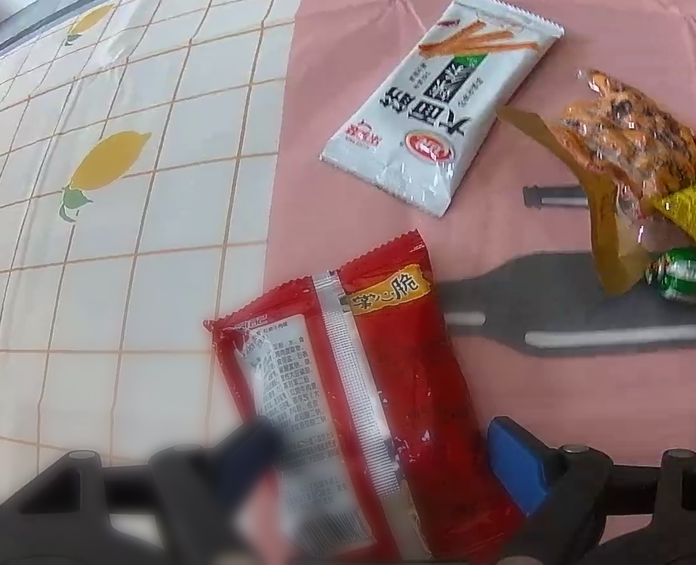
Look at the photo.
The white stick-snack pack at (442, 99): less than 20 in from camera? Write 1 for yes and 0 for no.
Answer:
1
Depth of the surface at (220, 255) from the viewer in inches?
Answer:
8.2 in
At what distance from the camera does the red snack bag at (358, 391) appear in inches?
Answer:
5.3 in
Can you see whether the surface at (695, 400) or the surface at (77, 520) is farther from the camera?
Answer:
The surface at (695, 400)
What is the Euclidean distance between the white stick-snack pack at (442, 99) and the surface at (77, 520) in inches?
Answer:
8.2 in
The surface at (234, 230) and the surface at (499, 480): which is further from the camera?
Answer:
The surface at (234, 230)
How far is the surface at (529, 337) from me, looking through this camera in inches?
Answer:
6.8 in
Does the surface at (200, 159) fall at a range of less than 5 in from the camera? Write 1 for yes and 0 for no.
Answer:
0
